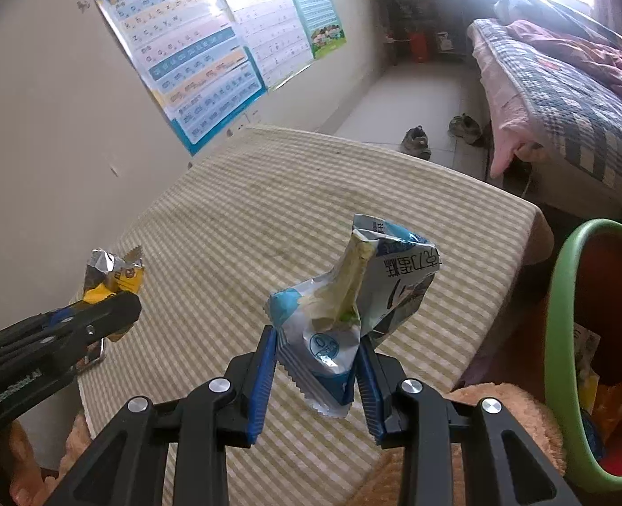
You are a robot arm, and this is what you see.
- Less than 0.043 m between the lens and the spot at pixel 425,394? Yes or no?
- No.
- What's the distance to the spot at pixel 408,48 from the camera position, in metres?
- 1.678 m.
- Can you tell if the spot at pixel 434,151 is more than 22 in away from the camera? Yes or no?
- Yes.
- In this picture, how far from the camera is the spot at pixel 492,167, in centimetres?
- 35.5 cm.
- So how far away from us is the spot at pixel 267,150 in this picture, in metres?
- 0.429 m.
